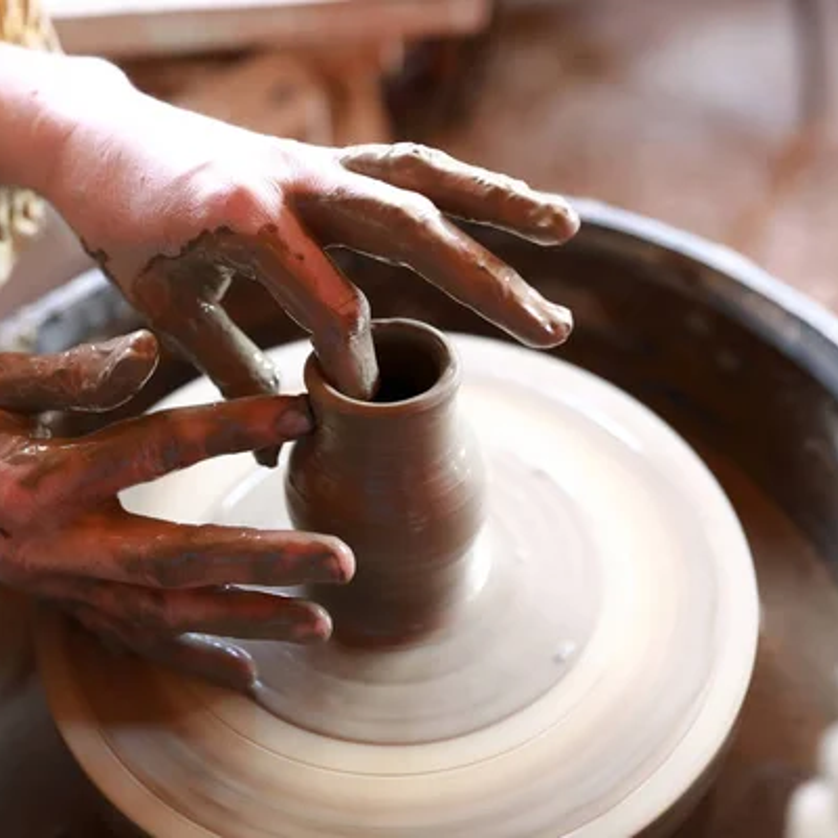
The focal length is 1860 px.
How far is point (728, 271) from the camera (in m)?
0.76
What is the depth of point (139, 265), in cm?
61.8
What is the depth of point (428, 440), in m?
0.60
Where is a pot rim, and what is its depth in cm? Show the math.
Pixel: (403, 405)
Opposite edges: (311, 397), (455, 355)
Size in pixels = √((455 − 311)² + (397 − 355)²) = 150 px
Physical size ≈ 4.9 cm
Distance = focal length × physical size ÷ size in pixels = 1860 × 4.9 ÷ 150 = 60.8 cm
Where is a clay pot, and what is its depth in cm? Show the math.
Pixel: (392, 489)
Opposite edges: (392, 321), (392, 640)
Size in pixels = 640 − 321 = 319 px
Physical size ≈ 10.6 cm
Distance = focal length × physical size ÷ size in pixels = 1860 × 10.6 ÷ 319 = 61.8 cm
